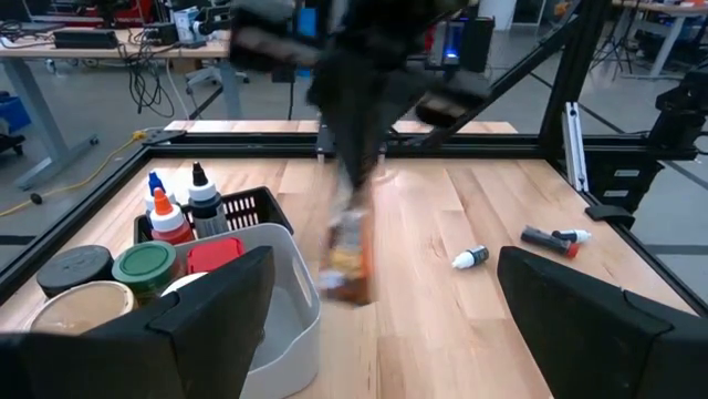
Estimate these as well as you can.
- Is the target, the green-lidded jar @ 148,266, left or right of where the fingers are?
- Left.
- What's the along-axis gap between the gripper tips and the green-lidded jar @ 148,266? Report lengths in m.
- 0.127 m.
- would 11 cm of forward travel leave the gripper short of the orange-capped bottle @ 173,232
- Yes.
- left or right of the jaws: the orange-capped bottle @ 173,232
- Left.
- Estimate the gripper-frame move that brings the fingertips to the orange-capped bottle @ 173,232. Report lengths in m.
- Left 0.186 m, down 0.087 m, forward 0.212 m.
